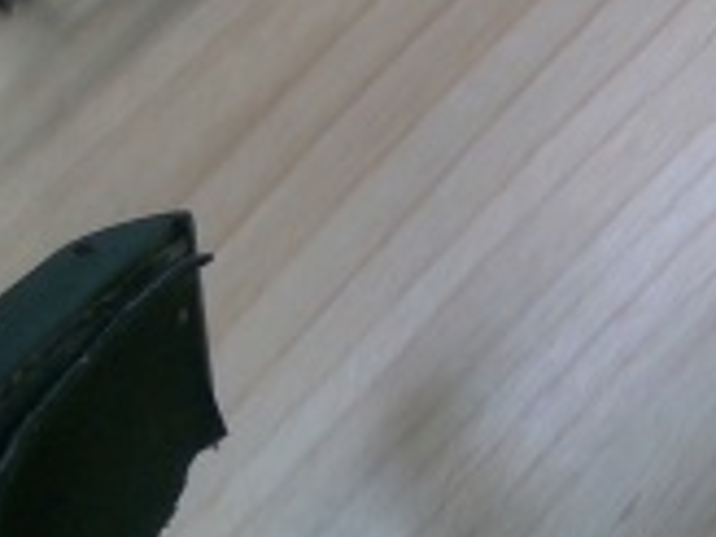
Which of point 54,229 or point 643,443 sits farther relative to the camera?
point 54,229

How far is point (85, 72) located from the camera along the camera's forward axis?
17.4cm

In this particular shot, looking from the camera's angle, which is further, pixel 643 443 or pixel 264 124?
pixel 264 124

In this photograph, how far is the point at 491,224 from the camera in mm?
144

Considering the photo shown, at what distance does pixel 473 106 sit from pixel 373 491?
0.060m

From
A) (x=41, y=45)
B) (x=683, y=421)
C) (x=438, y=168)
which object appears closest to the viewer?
(x=683, y=421)

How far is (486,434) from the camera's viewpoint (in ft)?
0.447

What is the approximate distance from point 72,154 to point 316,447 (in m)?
0.068

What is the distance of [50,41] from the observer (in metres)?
0.179

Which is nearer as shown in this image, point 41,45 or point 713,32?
point 713,32

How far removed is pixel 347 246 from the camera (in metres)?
0.150

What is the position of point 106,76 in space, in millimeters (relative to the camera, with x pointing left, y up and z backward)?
(43, 34, -173)

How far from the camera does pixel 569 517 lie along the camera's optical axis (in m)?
0.130

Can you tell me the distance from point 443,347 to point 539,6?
0.189 feet

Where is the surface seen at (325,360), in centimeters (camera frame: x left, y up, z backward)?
(0.4, -1.4, -14.7)

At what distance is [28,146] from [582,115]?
0.096 m

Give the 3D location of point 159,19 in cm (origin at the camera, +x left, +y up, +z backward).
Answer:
(3.4, 4.4, -17.2)

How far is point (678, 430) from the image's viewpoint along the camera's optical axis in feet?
0.418

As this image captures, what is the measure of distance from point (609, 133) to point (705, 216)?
0.78 inches

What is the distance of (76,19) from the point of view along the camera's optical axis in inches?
7.01

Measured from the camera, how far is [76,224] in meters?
0.167

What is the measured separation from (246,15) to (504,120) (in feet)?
0.166

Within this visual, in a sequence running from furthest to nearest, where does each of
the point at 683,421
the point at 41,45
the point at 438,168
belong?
the point at 41,45 > the point at 438,168 > the point at 683,421
